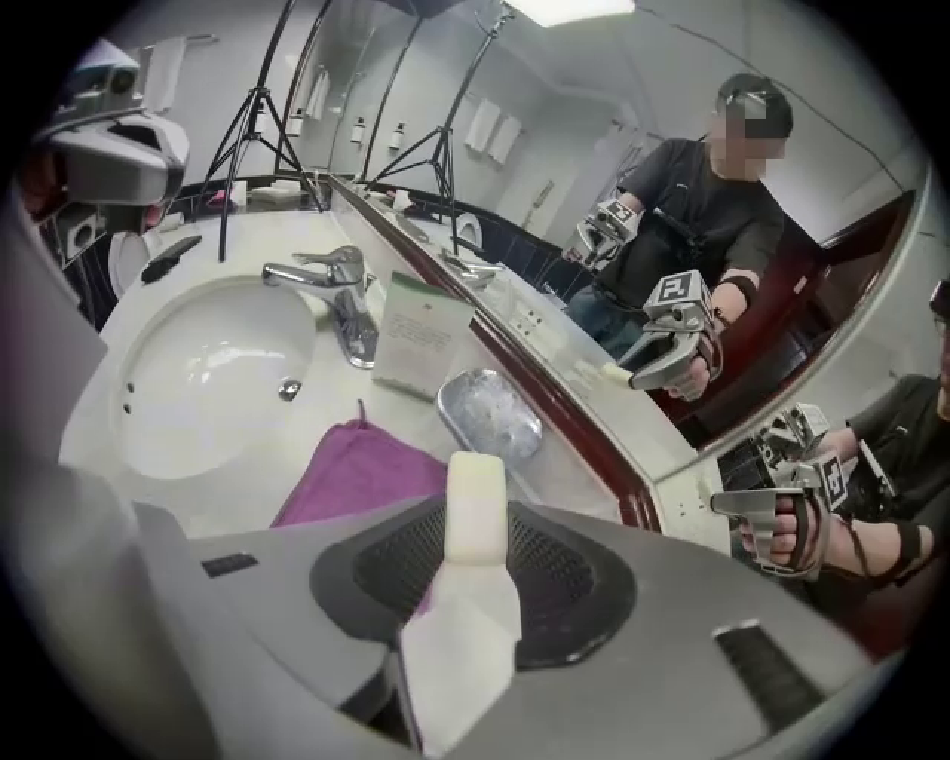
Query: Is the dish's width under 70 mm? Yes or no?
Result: no
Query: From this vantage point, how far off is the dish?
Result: Roughly 213 mm.
